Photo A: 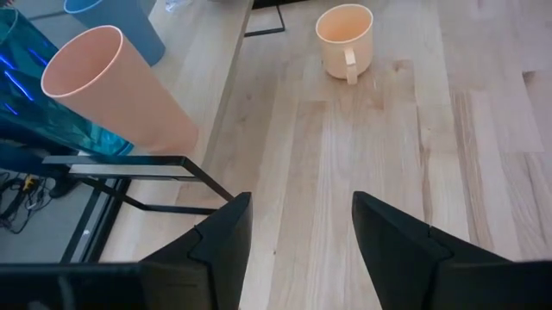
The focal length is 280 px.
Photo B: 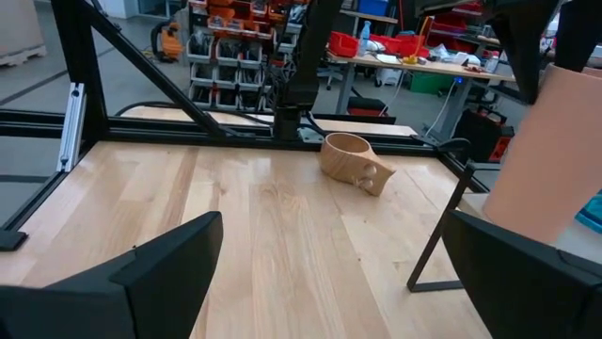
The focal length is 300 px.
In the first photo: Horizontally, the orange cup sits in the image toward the left.
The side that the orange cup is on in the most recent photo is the right.
